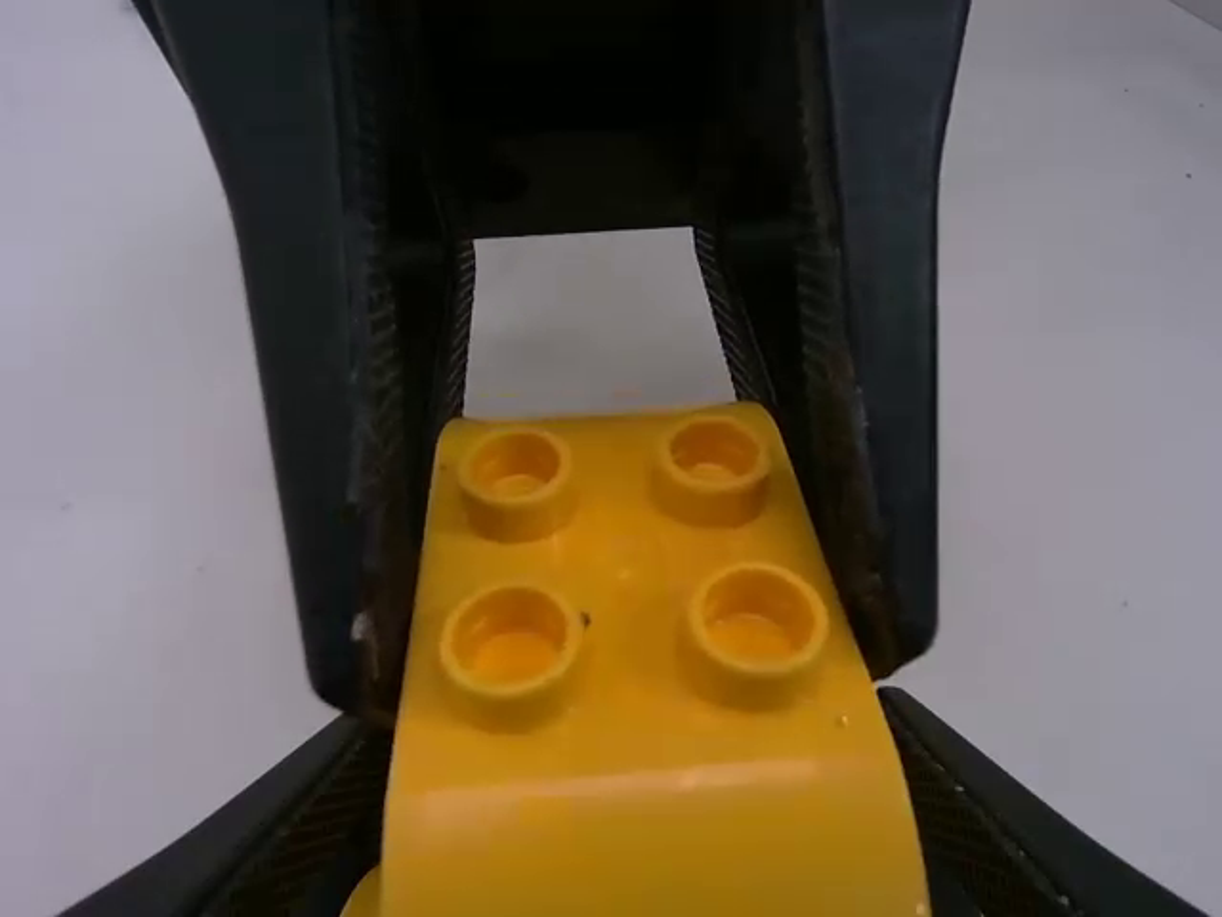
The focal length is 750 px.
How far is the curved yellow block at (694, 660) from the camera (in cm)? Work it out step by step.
Real size ≈ 3.2 cm
Edges: (407, 660), (863, 660)
Size in pixels = 863 - 407 = 456 px
Distance = focal length × real size / size in pixels = 750 × 3.2 / 456 = 5.3 cm
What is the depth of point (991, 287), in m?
0.188
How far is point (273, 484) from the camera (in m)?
0.149
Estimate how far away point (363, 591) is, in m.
0.051
